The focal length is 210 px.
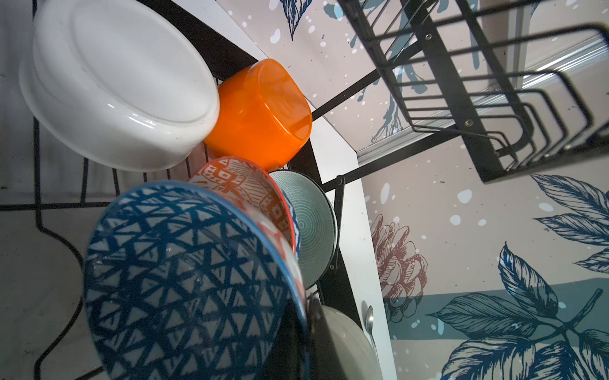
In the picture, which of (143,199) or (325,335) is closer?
(325,335)

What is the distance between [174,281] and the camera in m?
0.13

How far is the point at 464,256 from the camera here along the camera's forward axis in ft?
1.63

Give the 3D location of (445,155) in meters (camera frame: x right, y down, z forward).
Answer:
(0.397, -0.080, 0.596)

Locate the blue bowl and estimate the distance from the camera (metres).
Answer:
[185,280], 0.134 metres

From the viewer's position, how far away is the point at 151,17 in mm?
153

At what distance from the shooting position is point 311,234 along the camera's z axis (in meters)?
0.22

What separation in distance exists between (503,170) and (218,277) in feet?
0.78

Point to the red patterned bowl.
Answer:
(244, 191)

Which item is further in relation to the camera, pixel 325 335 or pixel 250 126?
pixel 250 126

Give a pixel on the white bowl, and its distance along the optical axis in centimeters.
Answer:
[115,82], 12.2 centimeters

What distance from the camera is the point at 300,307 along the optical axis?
7.6 centimetres

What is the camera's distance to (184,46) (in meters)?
0.17

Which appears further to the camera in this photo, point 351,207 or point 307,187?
point 351,207

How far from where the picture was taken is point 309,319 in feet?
0.26

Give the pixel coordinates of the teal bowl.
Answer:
(306, 227)

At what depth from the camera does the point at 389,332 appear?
1.782 feet

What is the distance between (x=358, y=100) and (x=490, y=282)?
0.50 meters

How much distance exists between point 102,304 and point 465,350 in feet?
2.01

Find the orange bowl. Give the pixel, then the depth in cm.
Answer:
(259,111), 19.8 cm

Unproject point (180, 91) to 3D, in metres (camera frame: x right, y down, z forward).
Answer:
(-0.089, -0.065, 0.155)

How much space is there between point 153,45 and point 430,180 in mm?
651
